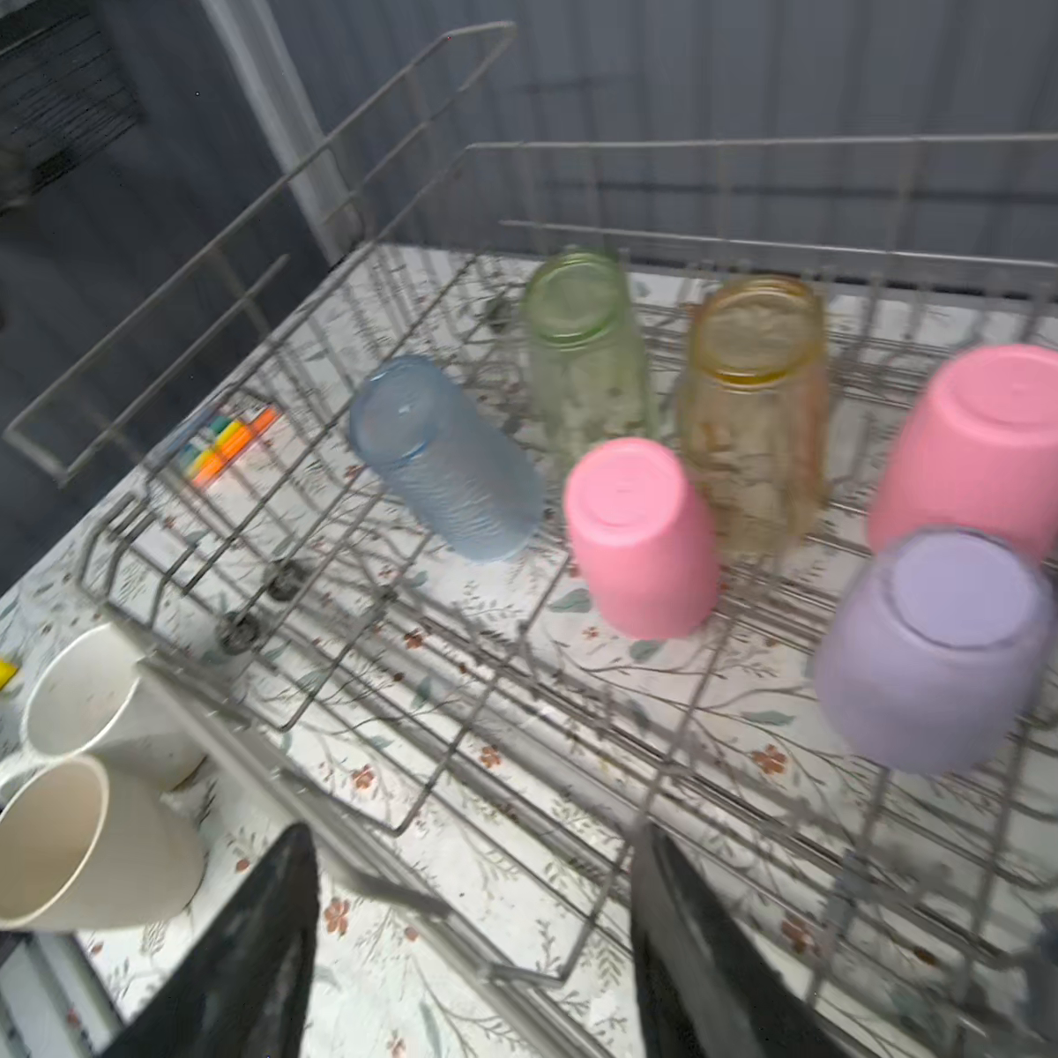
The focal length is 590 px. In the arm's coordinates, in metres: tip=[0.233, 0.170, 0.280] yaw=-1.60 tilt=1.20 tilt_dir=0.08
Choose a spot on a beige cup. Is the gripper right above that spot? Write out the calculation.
Beige cup: pixel (60, 831)
Spot straight below the gripper: (619, 996)
Error right in the image ≈ -0.316 m
Error up in the image ≈ 0.080 m
Image right, in the arm's axes = (cos(yaw), sin(yaw)) = (cos(-1.60), sin(-1.60)) = (-0.029, -1.000)
Image up, in the arm's axes = (-sin(yaw), cos(yaw)) = (1.000, -0.029)
Move = error right × image right + error up × image up = -0.316 × (-0.029, -1.000) + 0.080 × (1.000, -0.029) = (0.089, 0.314) m
Target = tip + move = (0.233, 0.170) + (0.089, 0.314) = (0.322, 0.484) m
Length of the move = √(0.089² + 0.314²) = 0.326 m
Lined up (within 0.02 m)? 0.326 ≥ 0.02, so no
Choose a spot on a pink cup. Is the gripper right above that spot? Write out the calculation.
Pink cup: pixel (642, 531)
Spot straight below the gripper: (619, 996)
Error right in the image ≈ 0.049 m
Error up in the image ≈ 0.151 m
Image right, in the arm's axes = (cos(yaw), sin(yaw)) = (cos(-1.60), sin(-1.60)) = (-0.029, -1.000)
Image up, in the arm's axes = (-sin(yaw), cos(yaw)) = (1.000, -0.029)
Move = error right × image right + error up × image up = 0.049 × (-0.029, -1.000) + 0.151 × (1.000, -0.029) = (0.150, -0.053) m
Target = tip + move = (0.233, 0.170) + (0.150, -0.053) = (0.383, 0.117) m
Length of the move = √(0.150² + (-0.053)²) = 0.159 m
Lined up (within 0.02 m)? 0.159 ≥ 0.02, so no
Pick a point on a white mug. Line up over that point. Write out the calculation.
White mug: pixel (101, 689)
Spot straight below the gripper: (619, 996)
Error right in the image ≈ -0.345 m
Error up in the image ≈ 0.177 m
Image right, in the arm's axes = (cos(yaw), sin(yaw)) = (cos(-1.60), sin(-1.60)) = (-0.029, -1.000)
Image up, in the arm's axes = (-sin(yaw), cos(yaw)) = (1.000, -0.029)
Move = error right × image right + error up × image up = -0.345 × (-0.029, -1.000) + 0.177 × (1.000, -0.029) = (0.187, 0.340) m
Target = tip + move = (0.233, 0.170) + (0.187, 0.340) = (0.420, 0.510) m
Length of the move = √(0.187² + 0.340²) = 0.388 m
Lined up to begin with (within 0.02 m)? 0.388 ≥ 0.02, so no
